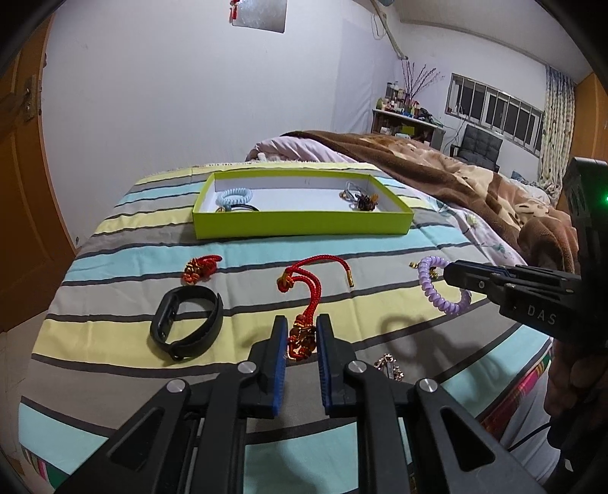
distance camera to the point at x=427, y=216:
343 millimetres
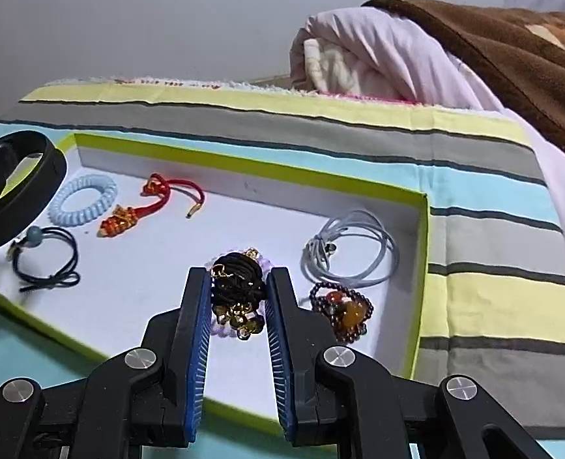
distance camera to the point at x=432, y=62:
467 millimetres
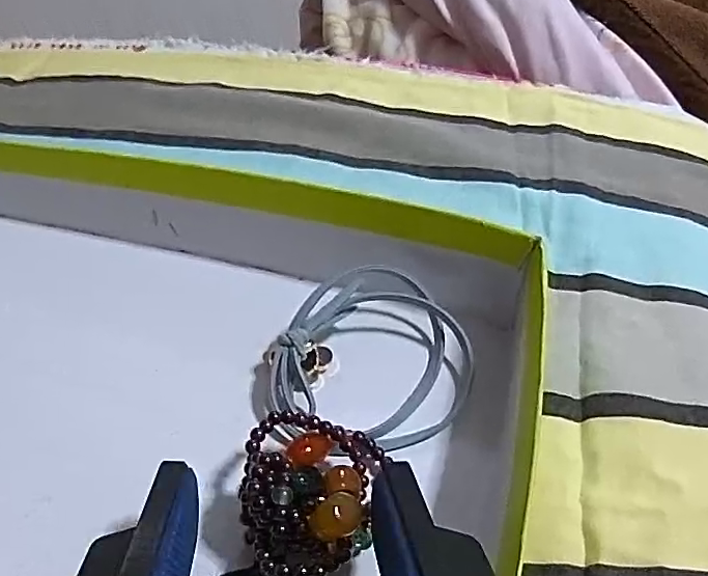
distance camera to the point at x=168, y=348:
173 millimetres
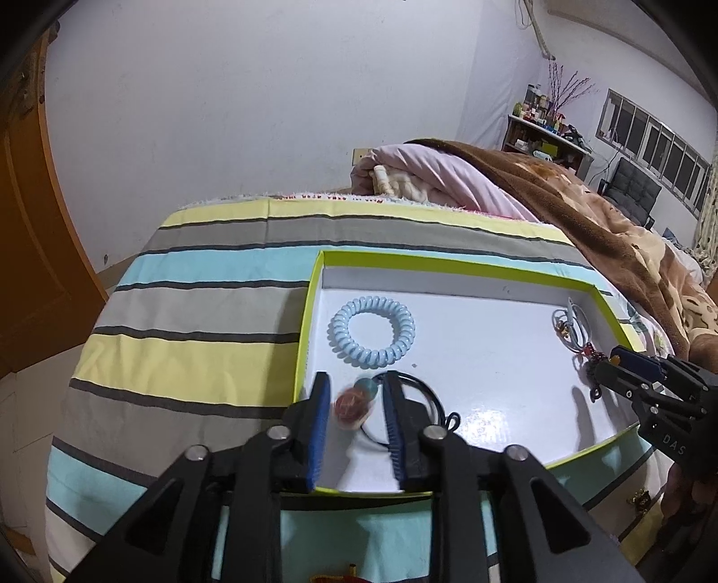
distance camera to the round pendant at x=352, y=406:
136 millimetres
